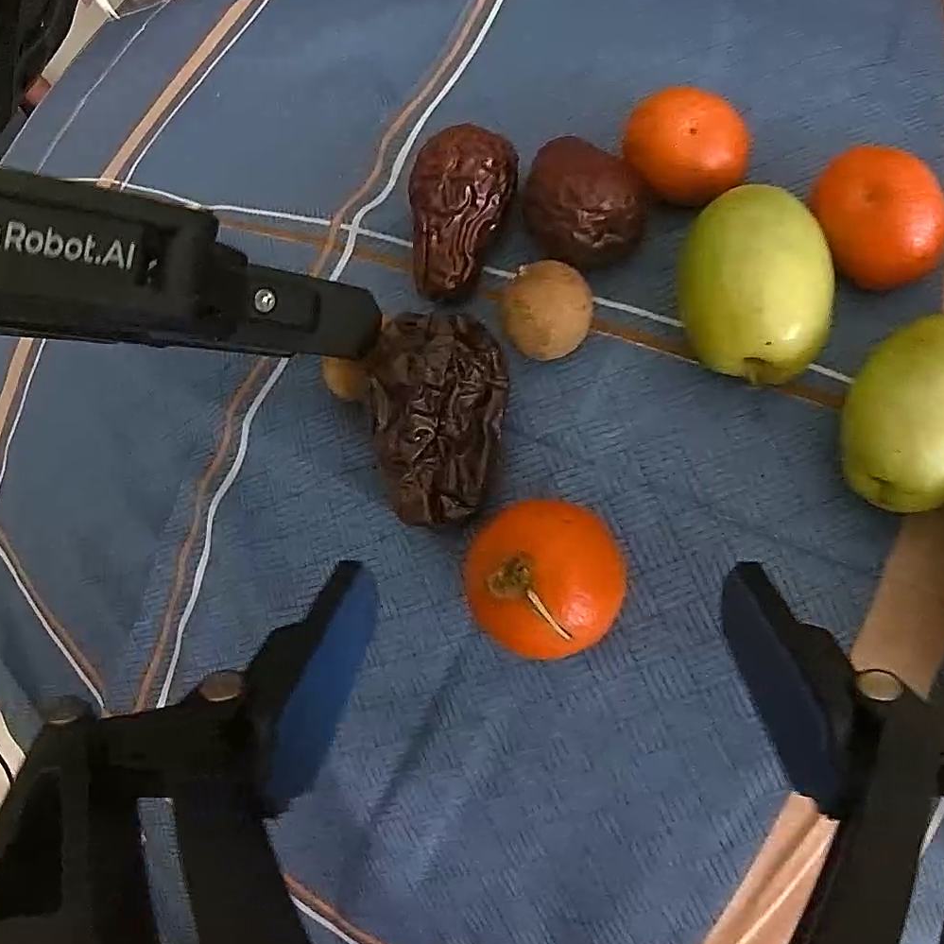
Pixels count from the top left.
the big date seen at x=439, y=420 long side	5.3cm
